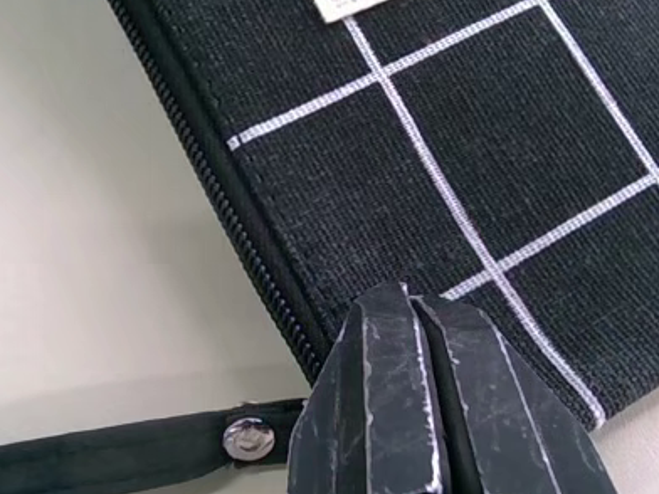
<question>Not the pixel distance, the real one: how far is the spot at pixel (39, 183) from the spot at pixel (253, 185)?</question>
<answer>1.8 inches.</answer>
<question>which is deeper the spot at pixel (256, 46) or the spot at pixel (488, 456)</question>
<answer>The spot at pixel (256, 46).</answer>
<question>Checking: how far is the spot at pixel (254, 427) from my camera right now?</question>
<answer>4.2 inches.</answer>
